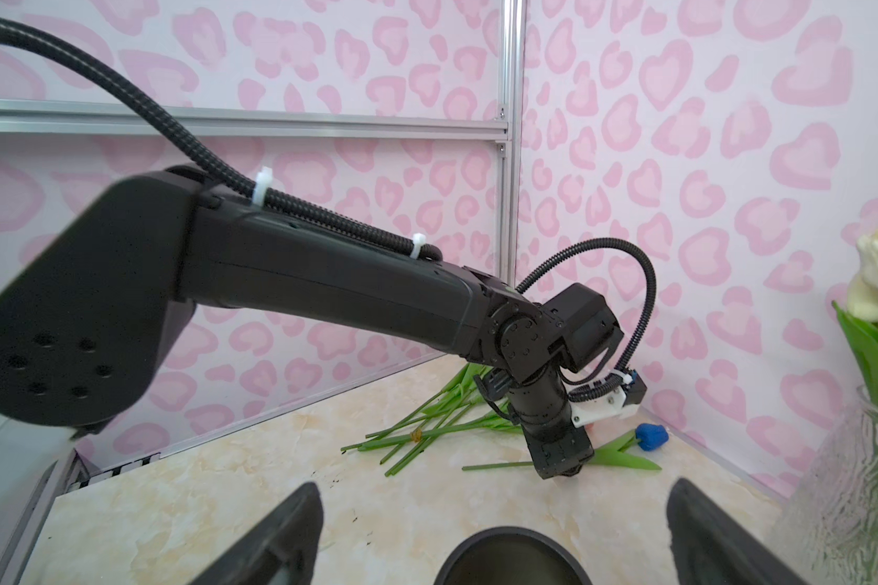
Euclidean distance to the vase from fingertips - 0.390 m
